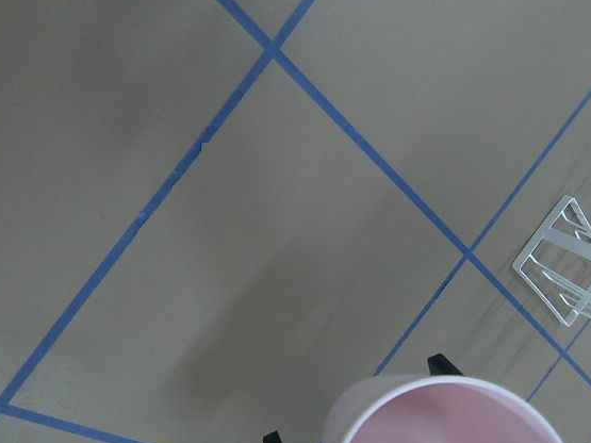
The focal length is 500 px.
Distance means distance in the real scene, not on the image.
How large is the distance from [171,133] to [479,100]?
1.181 feet

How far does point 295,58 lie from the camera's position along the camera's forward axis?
45.0cm

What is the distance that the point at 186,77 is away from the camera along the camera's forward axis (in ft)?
1.344

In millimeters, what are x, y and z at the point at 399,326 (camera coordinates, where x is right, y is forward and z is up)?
(138, 652, -139)

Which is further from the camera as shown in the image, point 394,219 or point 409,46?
point 394,219

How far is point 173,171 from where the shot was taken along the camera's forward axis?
432 millimetres

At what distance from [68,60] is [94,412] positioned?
0.326 m

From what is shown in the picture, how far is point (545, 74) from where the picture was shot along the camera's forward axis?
0.613 metres

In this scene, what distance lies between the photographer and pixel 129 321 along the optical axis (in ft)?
1.513

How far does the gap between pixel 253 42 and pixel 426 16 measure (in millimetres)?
190

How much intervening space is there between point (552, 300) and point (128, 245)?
0.690 metres

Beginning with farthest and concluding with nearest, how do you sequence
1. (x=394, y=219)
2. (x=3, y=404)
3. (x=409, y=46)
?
(x=394, y=219) → (x=409, y=46) → (x=3, y=404)

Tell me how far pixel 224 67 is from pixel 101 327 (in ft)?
0.844

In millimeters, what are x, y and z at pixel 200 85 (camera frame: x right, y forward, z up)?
(-80, 418, 114)

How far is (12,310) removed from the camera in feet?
1.336

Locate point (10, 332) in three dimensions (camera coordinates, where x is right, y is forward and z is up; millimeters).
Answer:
(-240, 412, -94)

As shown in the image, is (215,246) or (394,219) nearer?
(215,246)

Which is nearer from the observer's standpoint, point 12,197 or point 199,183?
point 12,197

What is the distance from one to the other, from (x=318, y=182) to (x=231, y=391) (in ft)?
0.831

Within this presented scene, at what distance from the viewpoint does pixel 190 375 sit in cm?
51.7

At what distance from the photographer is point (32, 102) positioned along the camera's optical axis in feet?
1.192

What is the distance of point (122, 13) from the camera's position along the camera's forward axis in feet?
1.218

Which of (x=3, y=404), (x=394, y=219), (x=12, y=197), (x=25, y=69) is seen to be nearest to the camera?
(x=25, y=69)
